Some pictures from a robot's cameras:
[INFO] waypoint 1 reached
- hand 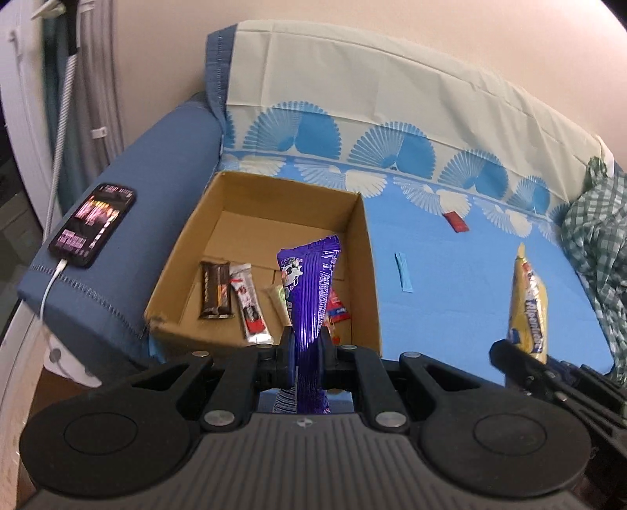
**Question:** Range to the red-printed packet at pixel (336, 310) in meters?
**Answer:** 0.452 m

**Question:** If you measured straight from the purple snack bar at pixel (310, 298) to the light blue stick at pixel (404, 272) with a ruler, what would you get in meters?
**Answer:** 0.483 m

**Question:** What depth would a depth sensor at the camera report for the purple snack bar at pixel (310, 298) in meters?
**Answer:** 0.144 m

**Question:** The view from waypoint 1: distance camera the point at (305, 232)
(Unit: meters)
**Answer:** 0.577 m

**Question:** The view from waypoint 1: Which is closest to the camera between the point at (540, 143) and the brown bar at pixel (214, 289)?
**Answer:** the brown bar at pixel (214, 289)

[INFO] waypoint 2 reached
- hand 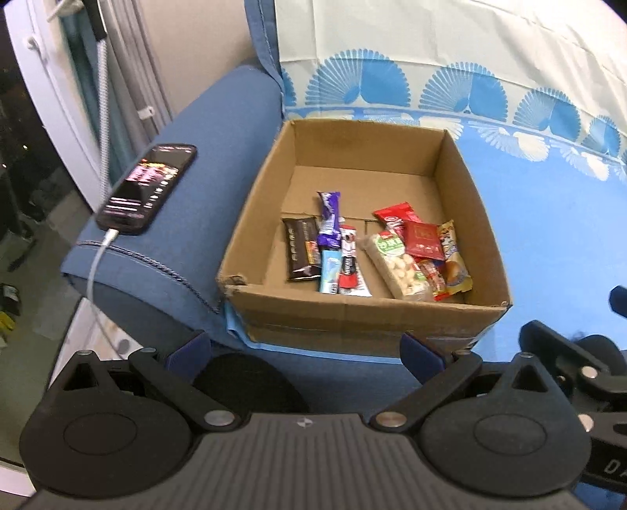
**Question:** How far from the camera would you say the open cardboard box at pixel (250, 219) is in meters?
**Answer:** 0.326 m

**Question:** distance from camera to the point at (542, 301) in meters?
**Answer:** 0.339 m

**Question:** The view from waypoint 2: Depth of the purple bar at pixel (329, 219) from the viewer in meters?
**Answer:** 0.391 m

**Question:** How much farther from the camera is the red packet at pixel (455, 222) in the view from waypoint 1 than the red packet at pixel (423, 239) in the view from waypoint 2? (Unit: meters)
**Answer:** 0.373 m

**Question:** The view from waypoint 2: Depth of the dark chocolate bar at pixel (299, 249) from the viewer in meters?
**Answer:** 0.379 m

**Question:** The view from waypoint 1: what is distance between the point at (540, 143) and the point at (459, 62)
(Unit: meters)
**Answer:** 0.416 m

